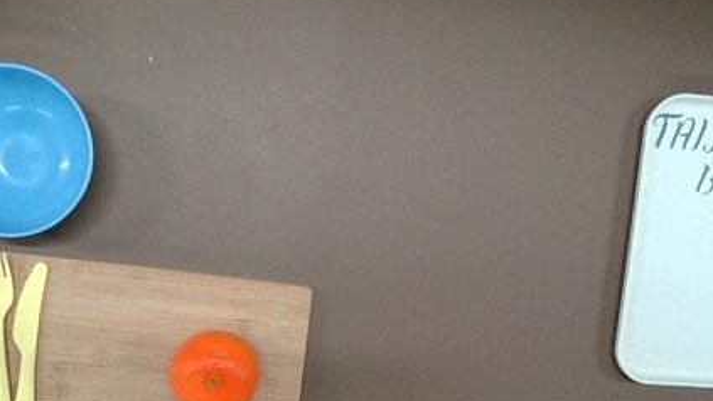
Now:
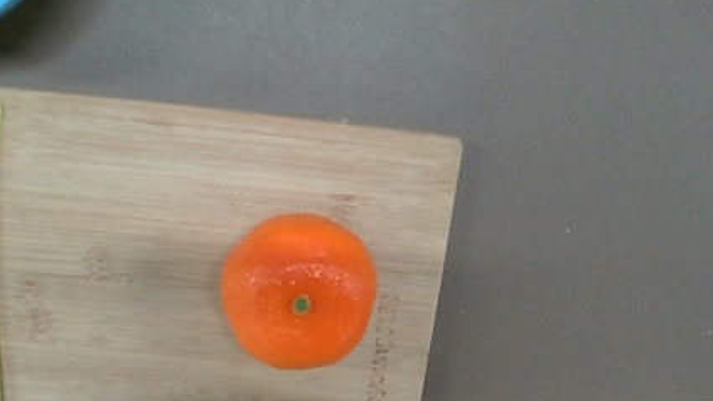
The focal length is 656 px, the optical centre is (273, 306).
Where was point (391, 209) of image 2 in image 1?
[272, 327]
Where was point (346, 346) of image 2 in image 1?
out of view
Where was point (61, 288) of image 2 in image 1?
[77, 371]
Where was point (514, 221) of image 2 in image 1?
[347, 334]
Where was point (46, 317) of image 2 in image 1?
[66, 388]
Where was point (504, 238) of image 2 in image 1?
[342, 344]
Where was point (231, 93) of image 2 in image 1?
[180, 260]
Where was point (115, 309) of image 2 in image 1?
[108, 384]
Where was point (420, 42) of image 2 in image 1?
[288, 234]
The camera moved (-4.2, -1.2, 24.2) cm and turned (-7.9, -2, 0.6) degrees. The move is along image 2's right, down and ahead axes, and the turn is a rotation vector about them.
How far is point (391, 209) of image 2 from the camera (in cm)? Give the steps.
In image 1: (272, 327)
Lens distortion: small
With the camera's turn undone = (272, 327) rotated by (7.9, 2, -0.6) degrees = (295, 236)
Shift in x = 295 − 391 = -96 px
Pixels from centre = 295 − 273 = 22 px
Depth = (focal length × move right − pixels from centre × move ahead) / shift = (656 × (-4.2) − 22 × 24.2) / (-96) = (-2755.2 − 532.4) / (-96) = -3287.6 / (-96) = 34.2 cm
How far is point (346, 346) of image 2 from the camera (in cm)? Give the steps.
In image 1: out of view, so can't triangulate
Estimated depth ≈ 30.3 cm
